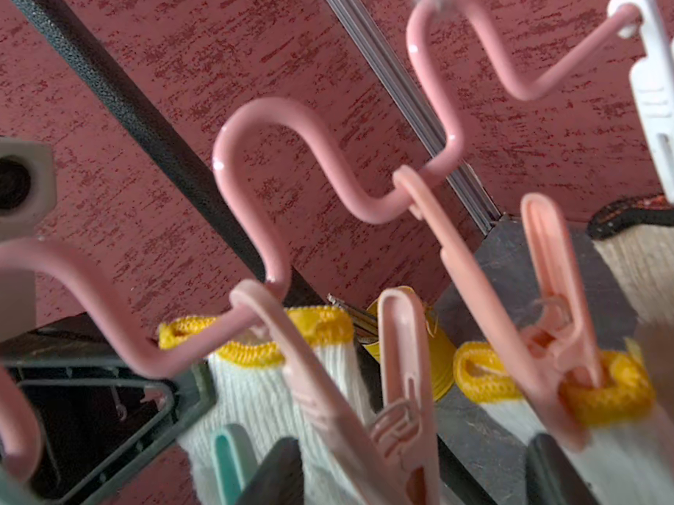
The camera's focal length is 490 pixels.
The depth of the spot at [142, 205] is 27.7 inches.
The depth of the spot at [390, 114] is 32.3 inches.
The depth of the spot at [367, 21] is 29.6 inches.
